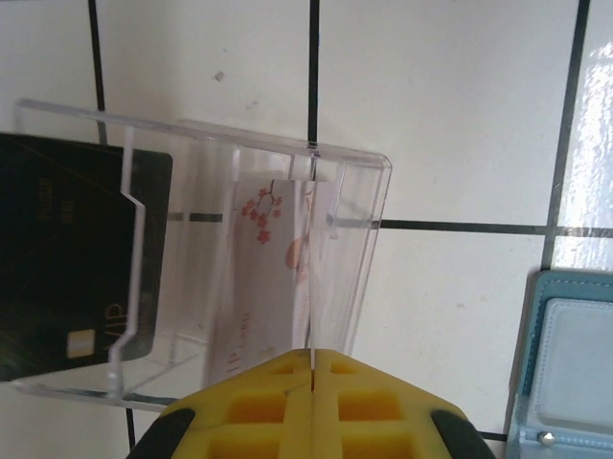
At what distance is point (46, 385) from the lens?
0.213m

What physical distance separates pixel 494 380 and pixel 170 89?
197 mm

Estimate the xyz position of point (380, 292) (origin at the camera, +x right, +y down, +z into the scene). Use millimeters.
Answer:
(34, 27, 172)

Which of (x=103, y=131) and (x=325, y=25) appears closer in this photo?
(x=325, y=25)

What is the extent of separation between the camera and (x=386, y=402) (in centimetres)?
6.9

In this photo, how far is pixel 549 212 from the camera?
0.505 feet

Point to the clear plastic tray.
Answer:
(377, 205)

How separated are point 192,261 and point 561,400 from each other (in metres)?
0.180

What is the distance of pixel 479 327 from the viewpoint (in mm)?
168

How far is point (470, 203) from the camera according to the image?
0.519 feet

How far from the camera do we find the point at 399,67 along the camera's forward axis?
0.152 m

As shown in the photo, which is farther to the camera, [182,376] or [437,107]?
[182,376]

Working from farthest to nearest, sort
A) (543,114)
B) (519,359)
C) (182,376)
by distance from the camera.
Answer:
(182,376), (519,359), (543,114)

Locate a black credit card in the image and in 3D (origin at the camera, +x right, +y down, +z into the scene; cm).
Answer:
[66, 269], at (-8.2, 1.3, 13.0)

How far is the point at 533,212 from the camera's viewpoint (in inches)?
6.10

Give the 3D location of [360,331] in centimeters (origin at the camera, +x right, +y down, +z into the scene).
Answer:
(2.6, 4.7, 17.7)

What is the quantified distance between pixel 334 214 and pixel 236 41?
8.5 centimetres

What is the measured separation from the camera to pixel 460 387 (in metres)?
0.175

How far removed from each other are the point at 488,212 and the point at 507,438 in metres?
0.108
